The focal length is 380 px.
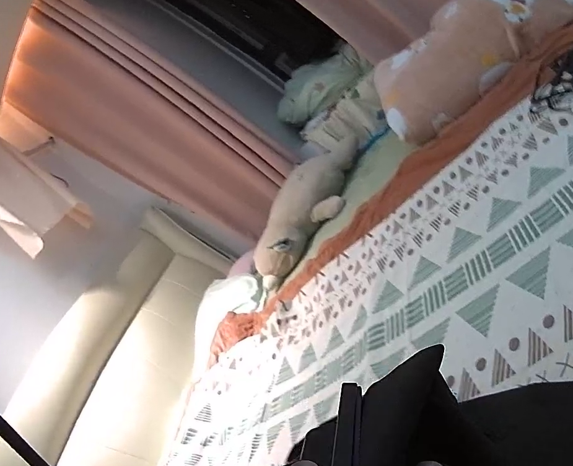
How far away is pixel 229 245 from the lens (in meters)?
2.036

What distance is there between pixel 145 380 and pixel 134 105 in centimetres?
112.2

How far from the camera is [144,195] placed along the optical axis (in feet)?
6.402

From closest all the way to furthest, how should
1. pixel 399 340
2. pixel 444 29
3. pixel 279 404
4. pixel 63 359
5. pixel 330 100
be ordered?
pixel 399 340, pixel 279 404, pixel 444 29, pixel 63 359, pixel 330 100

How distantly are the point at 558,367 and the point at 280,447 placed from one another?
45.1 cm

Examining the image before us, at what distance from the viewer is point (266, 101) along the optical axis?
1.888 metres

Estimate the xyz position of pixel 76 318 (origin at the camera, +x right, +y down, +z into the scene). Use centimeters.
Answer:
(-83.7, 28.7, 137.2)

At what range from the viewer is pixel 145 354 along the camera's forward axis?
4.662 feet

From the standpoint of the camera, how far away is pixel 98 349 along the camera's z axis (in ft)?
4.402

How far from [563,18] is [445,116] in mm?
404

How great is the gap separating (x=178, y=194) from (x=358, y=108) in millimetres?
921

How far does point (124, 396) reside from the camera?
4.090ft

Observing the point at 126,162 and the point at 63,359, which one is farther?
the point at 126,162

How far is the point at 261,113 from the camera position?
174.5cm

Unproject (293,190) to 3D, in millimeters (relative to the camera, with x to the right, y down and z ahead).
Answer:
(21, -150, 1397)

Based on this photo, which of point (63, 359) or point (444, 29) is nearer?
point (444, 29)

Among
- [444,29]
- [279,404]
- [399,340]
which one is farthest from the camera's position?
[444,29]

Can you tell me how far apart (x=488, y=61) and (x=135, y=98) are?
1356mm

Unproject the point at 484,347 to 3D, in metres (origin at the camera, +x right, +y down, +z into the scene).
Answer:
(0.185, 0.104, 0.326)

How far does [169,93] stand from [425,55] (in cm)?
103.9

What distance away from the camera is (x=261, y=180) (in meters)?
1.774

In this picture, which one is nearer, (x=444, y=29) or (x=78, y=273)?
(x=444, y=29)

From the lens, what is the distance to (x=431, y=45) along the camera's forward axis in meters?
0.892
